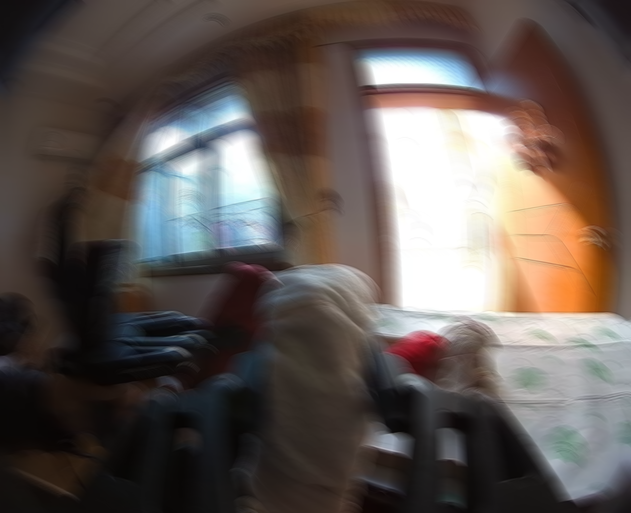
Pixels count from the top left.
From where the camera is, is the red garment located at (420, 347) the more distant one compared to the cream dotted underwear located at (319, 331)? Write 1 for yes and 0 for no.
1
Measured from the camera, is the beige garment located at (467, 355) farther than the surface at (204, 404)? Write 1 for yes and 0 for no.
1
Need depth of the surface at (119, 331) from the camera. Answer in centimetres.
The camera is separated from the surface at (119, 331) by 13.6 cm.
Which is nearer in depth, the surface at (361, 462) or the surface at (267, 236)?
Of the surface at (361, 462) and the surface at (267, 236), nearest the camera position is the surface at (361, 462).
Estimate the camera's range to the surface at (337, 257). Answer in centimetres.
From the viewpoint of this photo, the surface at (337, 257) is 116.7 cm away.
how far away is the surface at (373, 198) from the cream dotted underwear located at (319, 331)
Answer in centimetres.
The direct distance between the cream dotted underwear located at (319, 331) and the surface at (373, 198) works out to 110.8 cm.
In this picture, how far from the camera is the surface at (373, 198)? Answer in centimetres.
The scene depth at the surface at (373, 198) is 108.9 cm.
